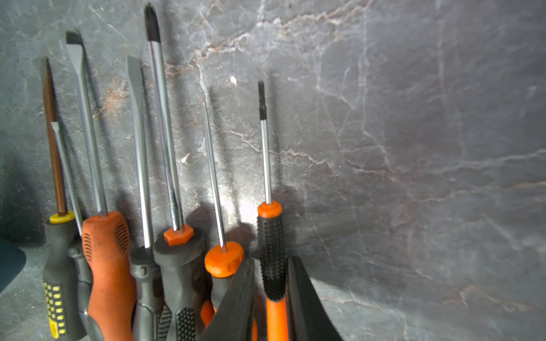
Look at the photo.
What is the distance between the camera and the orange-and-black screwdriver at pixel (269, 236), in inches? Answer in JSON.
Answer:
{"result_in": 3.4}
What is the two-direction offset between the gripper axis and the orange-and-black screwdriver at pixel (269, 236), in inches? Answer in JSON. Use signs: + is right and down.
Answer:
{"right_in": -0.2, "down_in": -0.9}
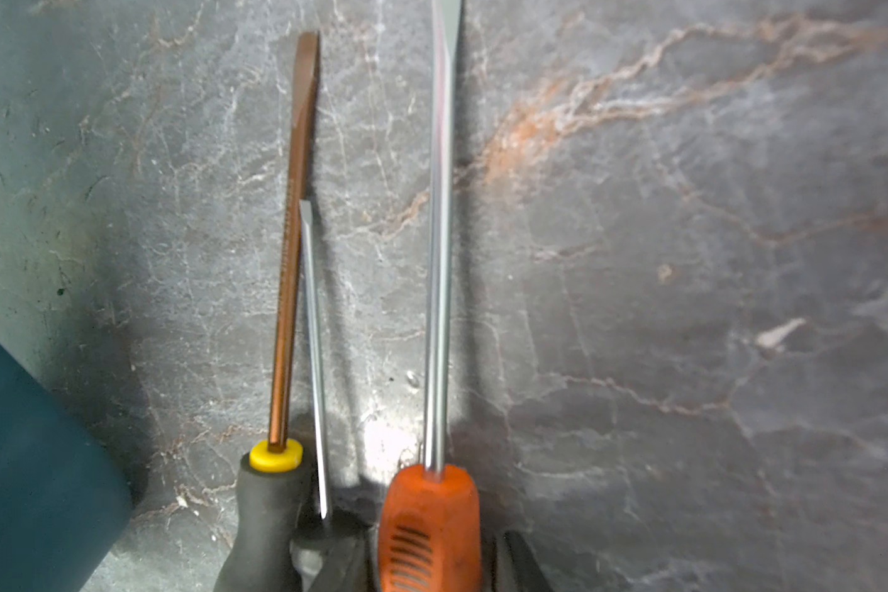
What is the distance between the camera and the orange-handled screwdriver at pixel (438, 292), in inches? Answer in JSON.
Answer:
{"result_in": 3.6}
What is the two-direction offset between the gripper axis and the orange-handled screwdriver at pixel (438, 292), in inches? Answer in JSON. Count right and down as positive.
Answer:
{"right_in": -0.1, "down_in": -2.1}
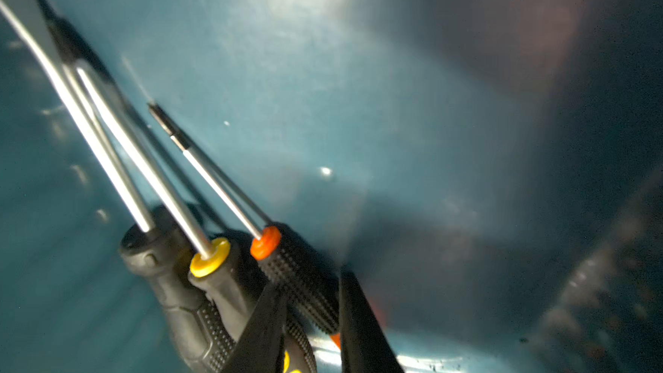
What is the distance between the camera and the orange-collared screwdriver at pixel (265, 242), in inches? Answer in JSON.
Answer:
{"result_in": 3.4}
What is the two-direction offset between the gripper axis and the orange-collared screwdriver at pixel (265, 242), in inches? Answer in JSON. Use signs: + is right and down.
Answer:
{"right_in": -0.8, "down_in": -0.9}
